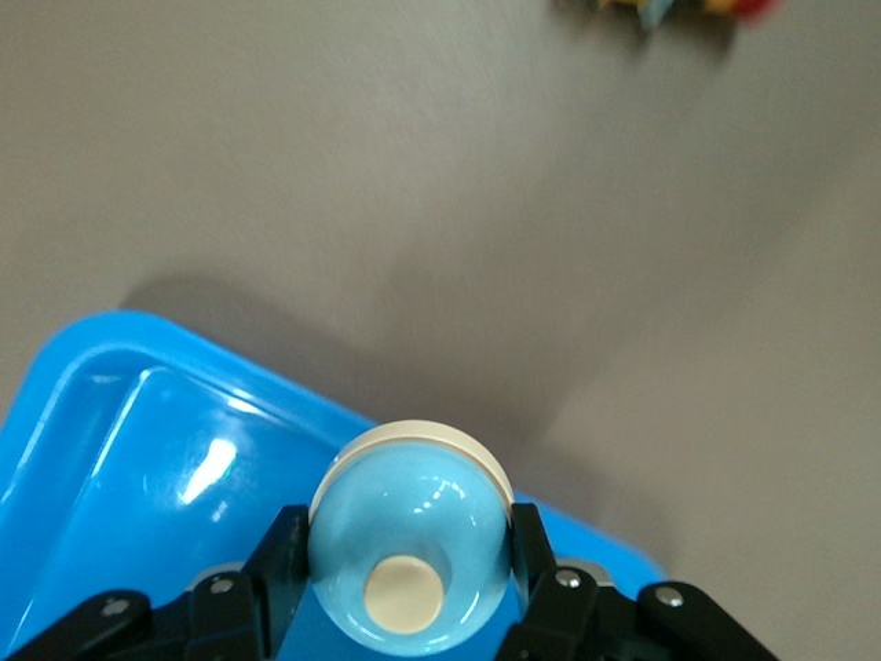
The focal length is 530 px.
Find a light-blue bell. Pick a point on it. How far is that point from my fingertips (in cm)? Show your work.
Where the fingertips would meet: at (408, 526), depth ≈ 16.4 cm
Light-blue bell: at (410, 530), depth ≈ 13.0 cm
Ahead = object depth − fingertip depth = 13.0 − 16.4 = -3.4 cm
Right of the fingertips ≈ 0.3 cm
Down from the fingertips ≈ -1.1 cm
Distance = √(ahead² + right² + down²) = √((-3.4)² + 0.3² + (-1.1)²) = 3.6 cm
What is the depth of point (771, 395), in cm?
23.6
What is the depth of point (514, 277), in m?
0.222
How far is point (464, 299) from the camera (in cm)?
22.2
